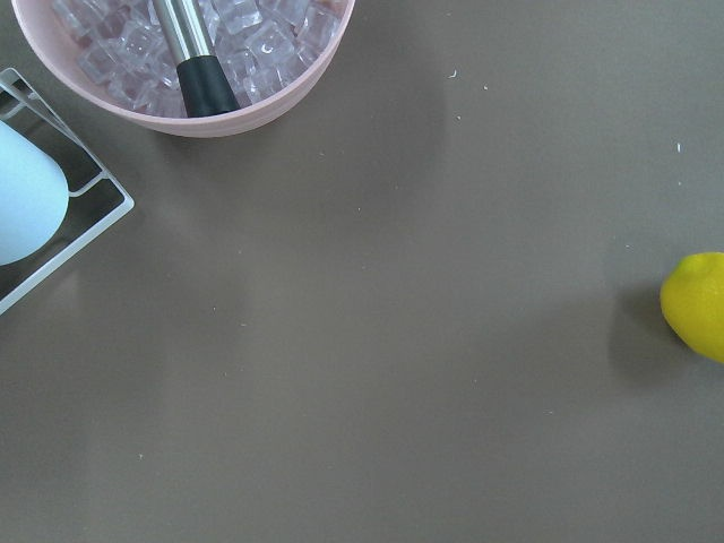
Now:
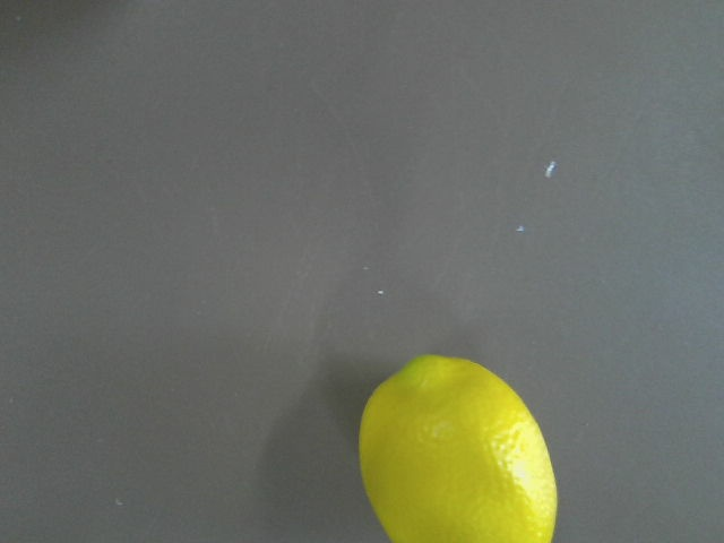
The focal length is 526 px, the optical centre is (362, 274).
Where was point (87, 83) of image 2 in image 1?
[442, 205]
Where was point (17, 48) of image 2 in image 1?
[403, 202]
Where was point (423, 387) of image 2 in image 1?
[692, 271]
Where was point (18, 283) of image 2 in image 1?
[454, 317]
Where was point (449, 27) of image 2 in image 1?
[596, 102]
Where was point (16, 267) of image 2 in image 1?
[449, 309]
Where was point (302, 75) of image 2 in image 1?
[539, 156]
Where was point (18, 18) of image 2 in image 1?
[397, 188]
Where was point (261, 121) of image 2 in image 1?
[531, 187]
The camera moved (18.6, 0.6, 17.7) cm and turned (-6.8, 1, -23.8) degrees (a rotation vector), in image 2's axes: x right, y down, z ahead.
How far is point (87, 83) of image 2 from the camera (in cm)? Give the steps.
Same point in image 1: (442, 205)
Lens distortion: small
Without the rotation = (442, 205) rotated by (6.8, -1, 23.8) degrees = (469, 180)
Shift in x = 469 − 87 = 382 px
Pixels from centre = 469 − 362 = 107 px
Depth = (focal length × move right − pixels from centre × move ahead) / shift = (526 × 18.6 − 107 × 17.7) / 382 = (9783.6 − 1893.9) / 382 = 7889.7 / 382 = 20.7 cm
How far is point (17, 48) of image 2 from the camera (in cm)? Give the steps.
Same point in image 1: (403, 202)
Lens distortion: small
Without the rotation = (403, 202) rotated by (6.8, -1, 23.8) degrees = (434, 161)
Shift in x = 434 − 17 = 417 px
Pixels from centre = 434 − 362 = 72 px
Depth = (focal length × move right − pixels from centre × move ahead) / shift = (526 × 18.6 − 72 × 17.7) / 417 = (9783.6 − 1274.4) / 417 = 8509.2 / 417 = 20.4 cm
